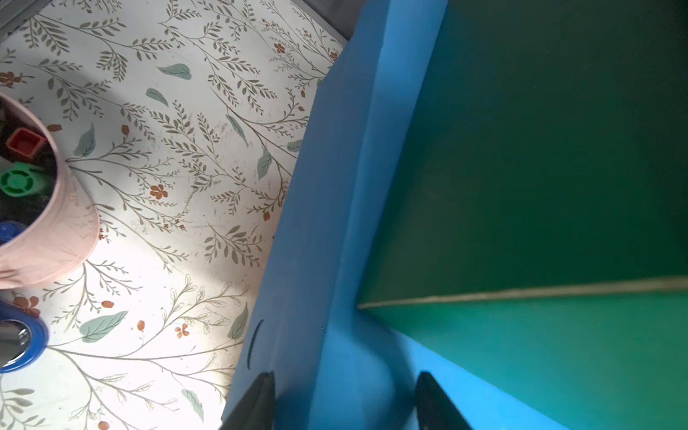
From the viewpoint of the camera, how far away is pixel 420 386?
0.086 metres

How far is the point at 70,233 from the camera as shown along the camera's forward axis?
18.7cm

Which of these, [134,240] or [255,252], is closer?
[134,240]

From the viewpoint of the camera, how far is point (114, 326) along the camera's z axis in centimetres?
23.6

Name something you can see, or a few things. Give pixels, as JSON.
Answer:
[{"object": "blue shoebox", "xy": [332, 191]}]

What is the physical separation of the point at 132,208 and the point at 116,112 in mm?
92

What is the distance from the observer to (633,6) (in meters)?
0.059

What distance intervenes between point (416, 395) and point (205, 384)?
246mm

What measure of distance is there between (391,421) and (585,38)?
0.343 feet

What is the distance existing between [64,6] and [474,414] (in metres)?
0.441

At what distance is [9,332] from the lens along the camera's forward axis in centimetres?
17.9

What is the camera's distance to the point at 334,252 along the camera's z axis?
0.325 ft

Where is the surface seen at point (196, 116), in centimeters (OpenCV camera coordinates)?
(-16.3, -10.1, 31.8)

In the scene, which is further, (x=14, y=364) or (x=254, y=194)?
(x=254, y=194)

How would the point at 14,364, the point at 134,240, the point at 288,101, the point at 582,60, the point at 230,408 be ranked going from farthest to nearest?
the point at 288,101 > the point at 134,240 > the point at 14,364 > the point at 230,408 > the point at 582,60

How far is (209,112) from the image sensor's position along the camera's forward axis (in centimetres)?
32.7

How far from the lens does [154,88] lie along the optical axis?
30.3 centimetres

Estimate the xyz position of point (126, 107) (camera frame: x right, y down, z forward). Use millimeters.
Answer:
(-215, -99, 284)
